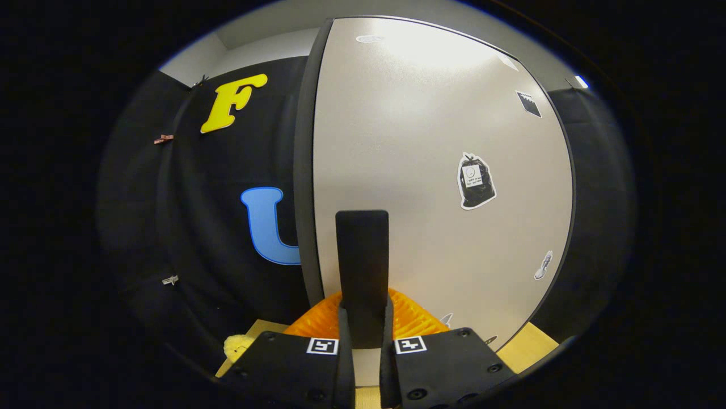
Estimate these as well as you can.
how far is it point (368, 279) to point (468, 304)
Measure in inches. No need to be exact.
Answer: About 6 inches.
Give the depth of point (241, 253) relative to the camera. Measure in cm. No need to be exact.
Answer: About 58 centimetres.
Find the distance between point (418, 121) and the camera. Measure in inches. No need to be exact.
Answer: About 6 inches.
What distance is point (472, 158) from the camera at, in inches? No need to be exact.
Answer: About 6 inches.
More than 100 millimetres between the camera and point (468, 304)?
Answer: Yes.
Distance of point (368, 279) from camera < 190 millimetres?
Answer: Yes.
